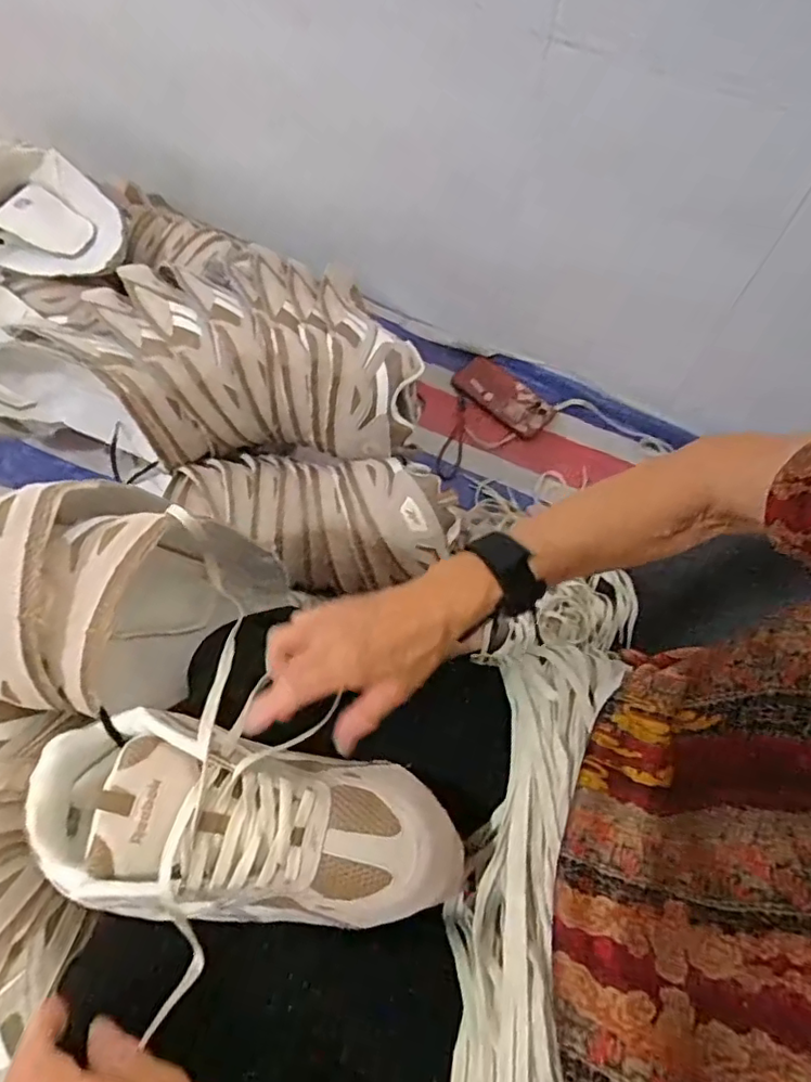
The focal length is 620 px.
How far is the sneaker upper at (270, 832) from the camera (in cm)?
38.7
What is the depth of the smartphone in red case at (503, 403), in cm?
97.4
